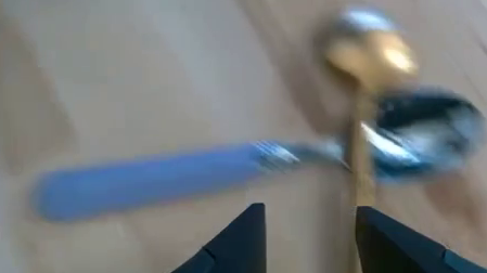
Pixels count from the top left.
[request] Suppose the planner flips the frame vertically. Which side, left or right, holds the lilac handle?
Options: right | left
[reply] left
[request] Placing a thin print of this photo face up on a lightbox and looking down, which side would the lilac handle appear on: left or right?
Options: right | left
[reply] left
